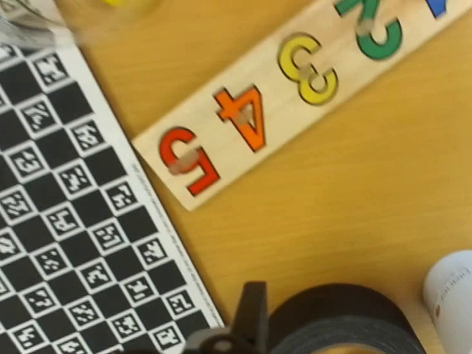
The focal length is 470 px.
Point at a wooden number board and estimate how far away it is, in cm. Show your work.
Position in the image: (348, 37)
Edges: (275, 32), (331, 109)
Apparent size = sqrt((331 - 275)**2 + (109 - 32)**2) = 95 px
Real size ~ 5.4 cm
Depth = focal length * real size / apparent size = 470 * 5.4 / 95 = 26.7 cm
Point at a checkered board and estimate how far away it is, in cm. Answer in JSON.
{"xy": [45, 277], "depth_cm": 30.4}
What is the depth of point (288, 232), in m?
0.320
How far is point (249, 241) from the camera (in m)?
0.320
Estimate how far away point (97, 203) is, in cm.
29.5
